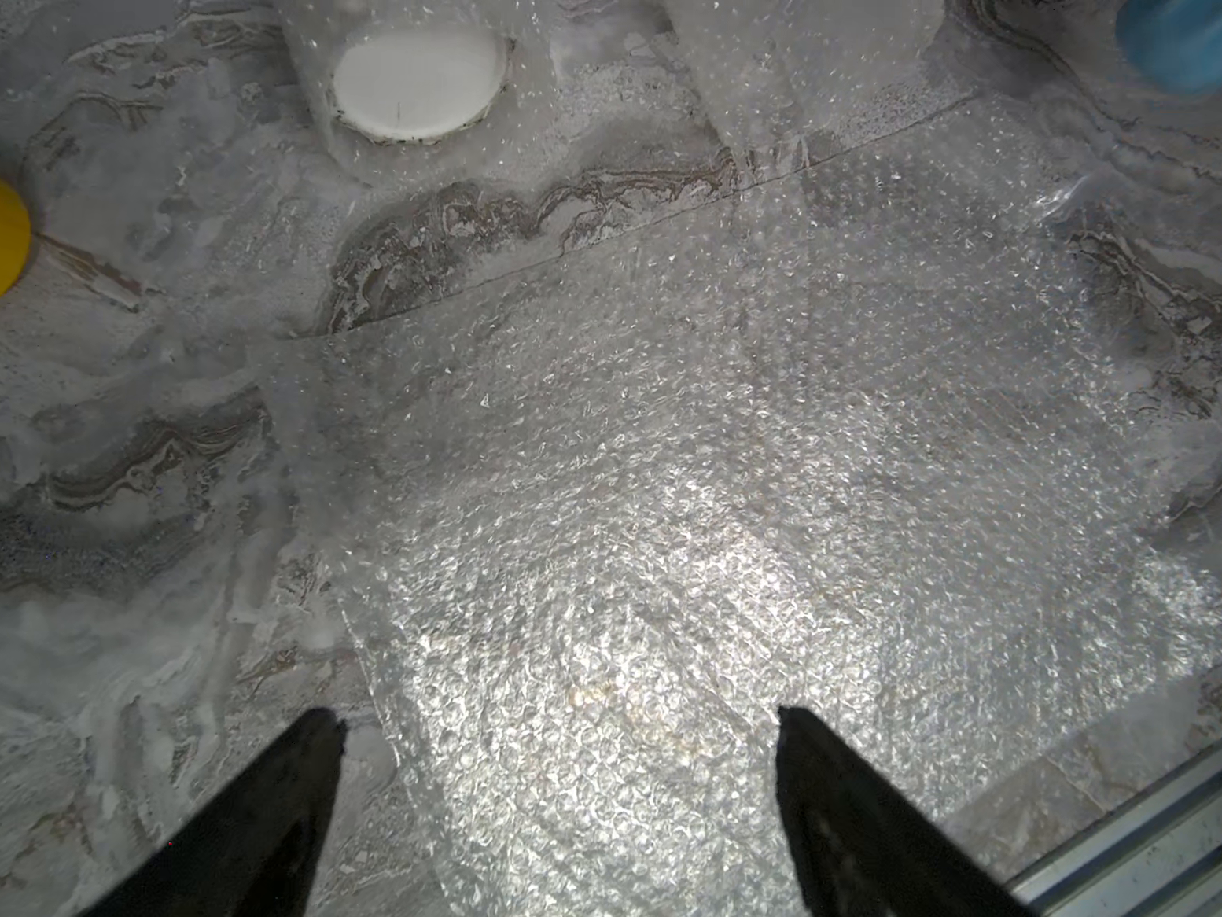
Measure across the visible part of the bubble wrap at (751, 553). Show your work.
Physical size ≈ 40.4 cm
Edges: (374, 695), (1118, 415)
Size in pixels = √((1118 − 374)² + (695 − 415)²) = 795 px
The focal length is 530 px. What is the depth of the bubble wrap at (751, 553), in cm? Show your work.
Depth = focal length × physical size / size in pixels = 530 × 40.4 / 795 = 26.9 cm
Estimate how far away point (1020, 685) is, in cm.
26.8
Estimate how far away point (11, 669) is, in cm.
21.5
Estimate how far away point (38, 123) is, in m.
0.228
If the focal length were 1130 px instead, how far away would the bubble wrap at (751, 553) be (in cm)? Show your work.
Depth = focal length × physical size / size in pixels = 1130 × 40.4 / 795 = 57.4 cm
